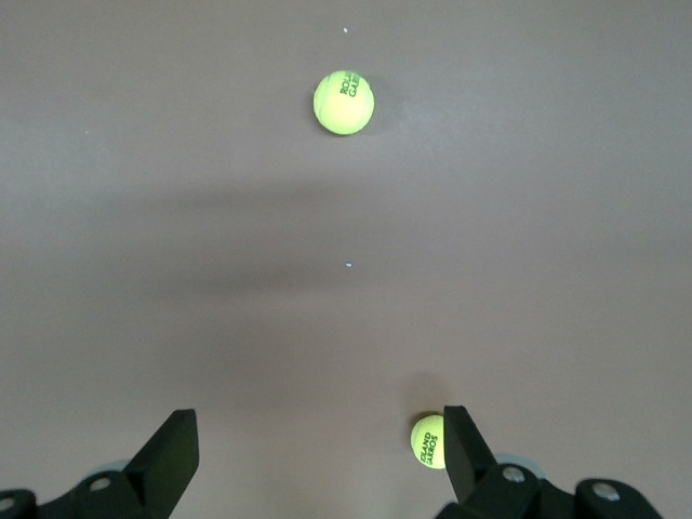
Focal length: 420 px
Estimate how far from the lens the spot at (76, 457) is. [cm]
62.1 cm
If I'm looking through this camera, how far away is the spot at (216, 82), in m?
0.500 m
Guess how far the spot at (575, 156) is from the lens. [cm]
52.1 cm
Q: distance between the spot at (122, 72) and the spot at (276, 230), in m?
0.261 m
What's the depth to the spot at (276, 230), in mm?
542 mm
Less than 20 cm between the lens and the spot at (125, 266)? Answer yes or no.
no
